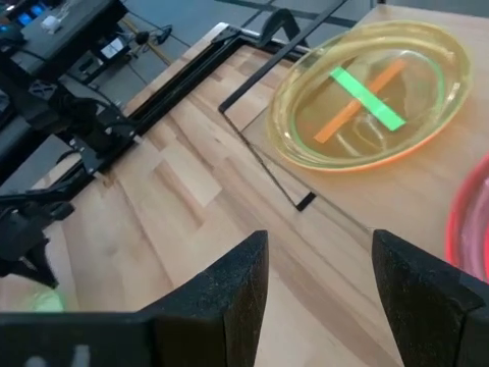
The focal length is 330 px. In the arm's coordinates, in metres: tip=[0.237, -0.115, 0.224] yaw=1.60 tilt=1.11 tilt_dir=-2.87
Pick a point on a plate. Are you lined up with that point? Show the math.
Plate: at (371, 93)
Where the gripper would land if lowered straight down: (382, 318)
Error right in the image ~ 0.022 m, after correcting for the viewing angle (in raw pixels, the point is left of the landing spot)
Error up in the image ~ 0.169 m
Image right, in the arm's axes = (cos(yaw), sin(yaw)) = (cos(1.60), sin(1.60)) = (-0.029, 1.000)
Image up, in the arm's axes = (-sin(yaw), cos(yaw)) = (-1.000, -0.029)
Move = error right * image right + error up * image up = 0.022 * (-0.029, 1.000) + 0.169 * (-1.000, -0.029) = (-0.170, 0.017) m
Goal = tip + move = (0.237, -0.115) + (-0.170, 0.017) = (0.067, -0.098) m
Length of the move = sqrt((-0.170)**2 + 0.017**2) = 0.171 m
Lined up (within 0.02 m)? 0.171 >= 0.02, so no
